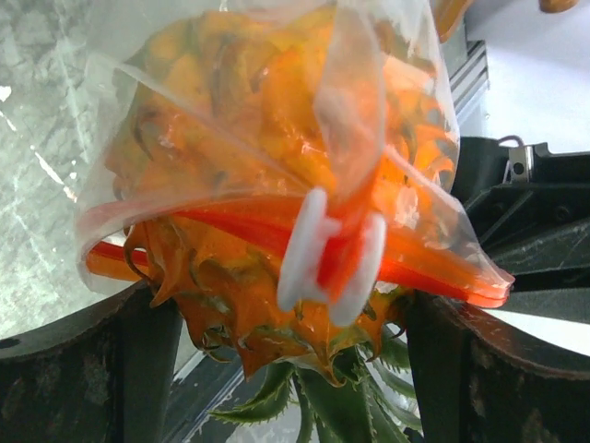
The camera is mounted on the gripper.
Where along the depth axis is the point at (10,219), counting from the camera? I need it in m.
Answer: Around 0.256 m.
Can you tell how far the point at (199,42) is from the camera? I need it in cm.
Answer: Around 10.1 cm.
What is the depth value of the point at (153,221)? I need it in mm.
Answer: Around 103 mm.
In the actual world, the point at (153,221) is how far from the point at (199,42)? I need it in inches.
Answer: Around 1.8 in.
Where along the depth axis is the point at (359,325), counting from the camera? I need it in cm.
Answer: Around 10.4 cm.
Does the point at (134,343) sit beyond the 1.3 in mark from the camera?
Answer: Yes.
